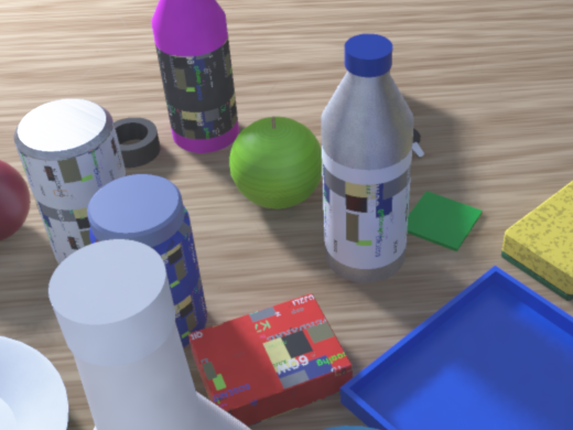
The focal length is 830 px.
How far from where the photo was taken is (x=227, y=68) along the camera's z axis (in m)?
0.70

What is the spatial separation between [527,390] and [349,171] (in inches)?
7.29

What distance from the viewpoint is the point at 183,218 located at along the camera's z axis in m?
0.53

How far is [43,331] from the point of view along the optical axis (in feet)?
1.97

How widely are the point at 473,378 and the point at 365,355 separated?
0.245 feet

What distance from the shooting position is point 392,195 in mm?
564

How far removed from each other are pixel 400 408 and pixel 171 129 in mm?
347

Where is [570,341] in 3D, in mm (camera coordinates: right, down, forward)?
(196, 87, 563)

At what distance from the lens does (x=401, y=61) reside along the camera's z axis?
833 millimetres

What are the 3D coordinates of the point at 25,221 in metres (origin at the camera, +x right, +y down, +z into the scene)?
(-0.210, 0.005, 0.688)

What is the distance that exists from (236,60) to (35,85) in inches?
7.75

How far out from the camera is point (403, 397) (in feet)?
1.76

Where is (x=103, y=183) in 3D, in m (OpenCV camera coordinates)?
(-0.126, -0.021, 0.581)

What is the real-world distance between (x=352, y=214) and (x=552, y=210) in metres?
0.17

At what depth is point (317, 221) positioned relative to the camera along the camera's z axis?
66.9 centimetres

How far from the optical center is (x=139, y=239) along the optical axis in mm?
502

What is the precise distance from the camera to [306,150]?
2.111 feet
